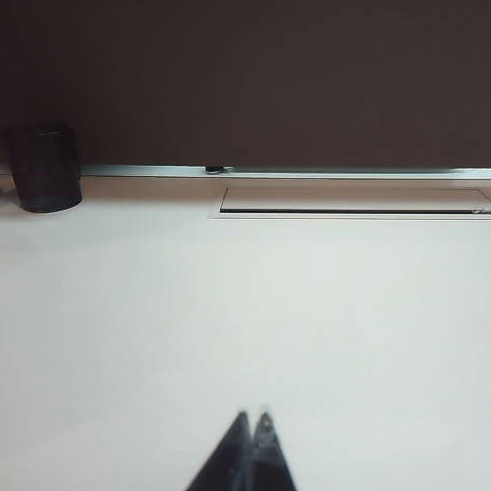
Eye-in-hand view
the dark cup longest visible dimension: 11.1 cm
viewer distance to the dark cup: 56.8 cm
